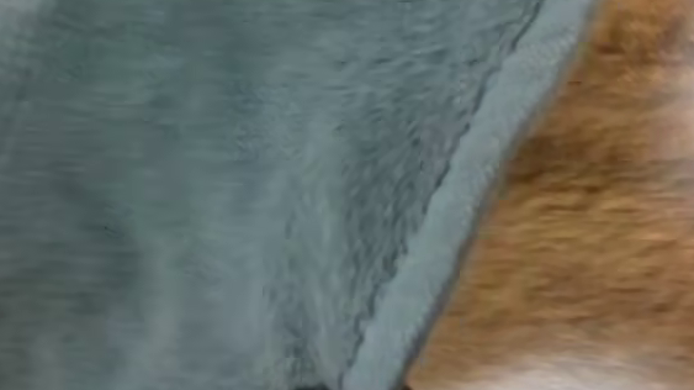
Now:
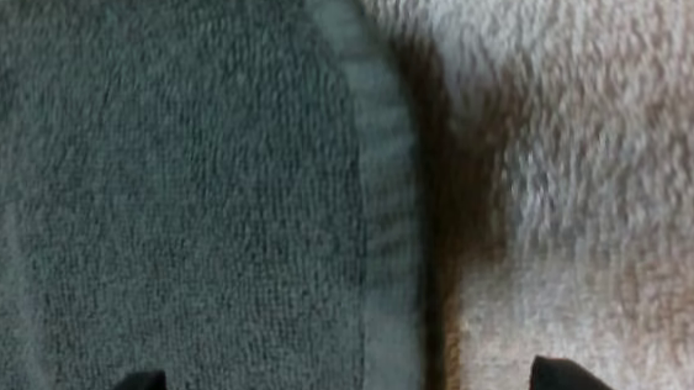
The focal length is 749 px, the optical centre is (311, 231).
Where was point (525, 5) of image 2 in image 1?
out of view
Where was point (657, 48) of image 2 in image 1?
out of view
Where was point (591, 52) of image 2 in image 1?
out of view
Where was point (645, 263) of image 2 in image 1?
out of view
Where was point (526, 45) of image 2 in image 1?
out of view
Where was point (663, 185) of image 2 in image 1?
out of view
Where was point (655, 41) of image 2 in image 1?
out of view
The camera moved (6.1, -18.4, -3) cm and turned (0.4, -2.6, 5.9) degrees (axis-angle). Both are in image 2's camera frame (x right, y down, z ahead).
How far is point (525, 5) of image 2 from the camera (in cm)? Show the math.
In image 1: out of view, so can't triangulate
Estimated depth ≈ 14.4 cm
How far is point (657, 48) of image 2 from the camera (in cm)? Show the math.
In image 1: out of view, so can't triangulate
Estimated depth ≈ 13.4 cm
